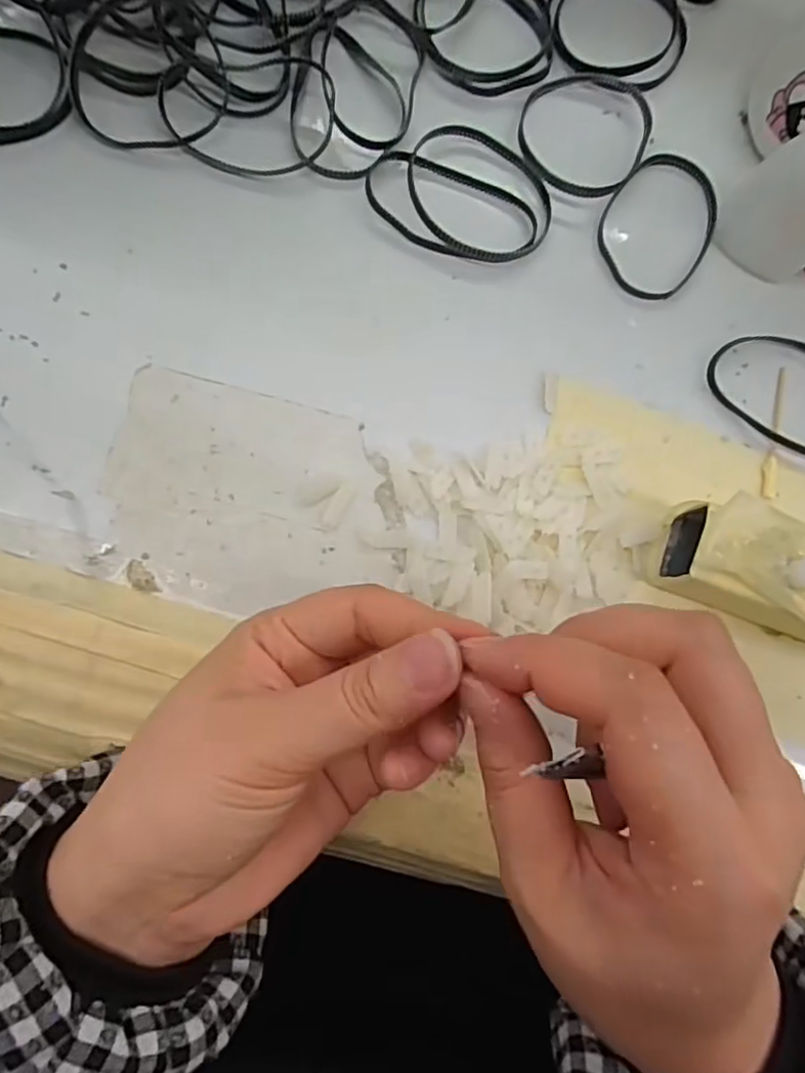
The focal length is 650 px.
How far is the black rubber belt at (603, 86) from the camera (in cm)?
28.4
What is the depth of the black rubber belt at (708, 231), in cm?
28.3
